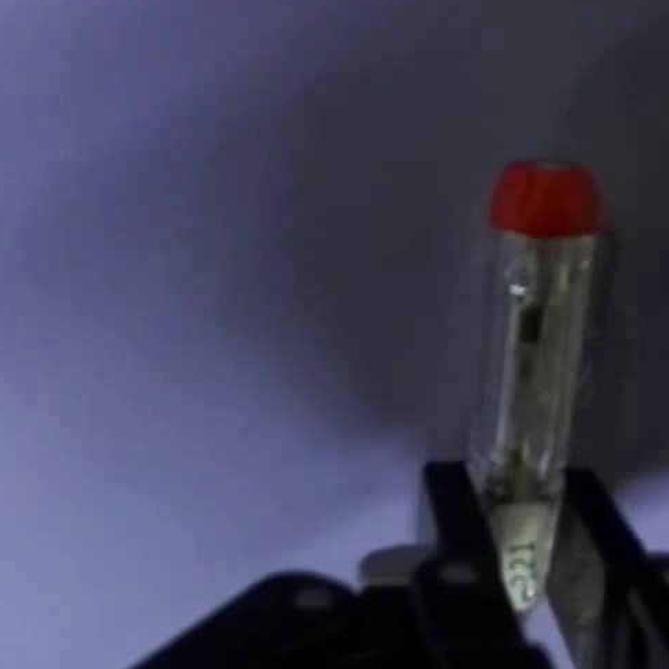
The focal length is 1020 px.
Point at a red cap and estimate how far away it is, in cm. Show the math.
Location: (544, 192)
Endpoints: (492, 199), (597, 199)
Apparent size = 597 - 492 = 105 px
Actual size: about 1.5 cm
Distance = focal length * actual size / apparent size = 1020 * 1.5 / 105 = 14.6 cm
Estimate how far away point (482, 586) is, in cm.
12.5
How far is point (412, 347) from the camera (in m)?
0.171
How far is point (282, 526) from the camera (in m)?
0.183
